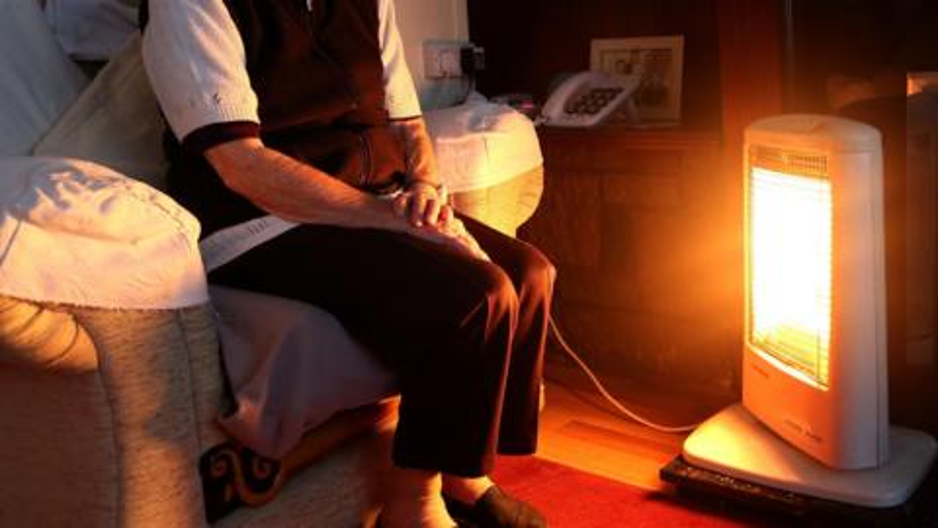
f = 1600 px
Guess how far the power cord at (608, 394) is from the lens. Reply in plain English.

It's about 11.3 feet away.

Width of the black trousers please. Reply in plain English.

Somewhere near 1.3 feet.

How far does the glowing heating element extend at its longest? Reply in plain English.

I'd say 1.2 feet.

